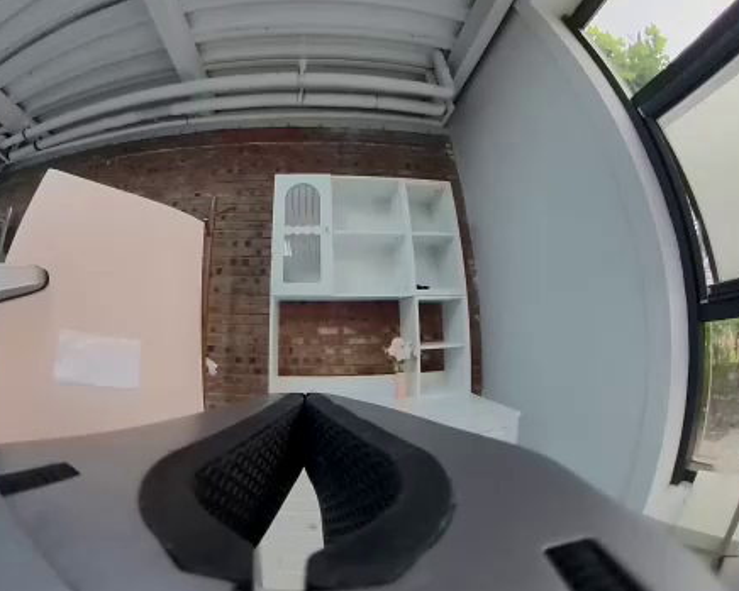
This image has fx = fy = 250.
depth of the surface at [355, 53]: 136.3 cm
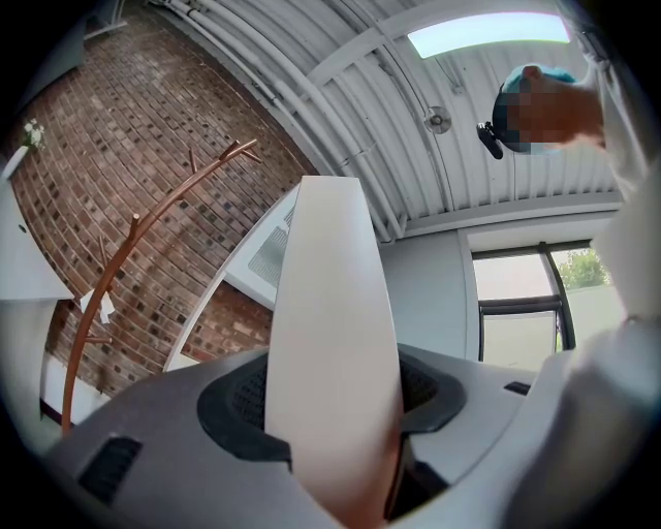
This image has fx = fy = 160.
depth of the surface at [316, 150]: 122.3 cm
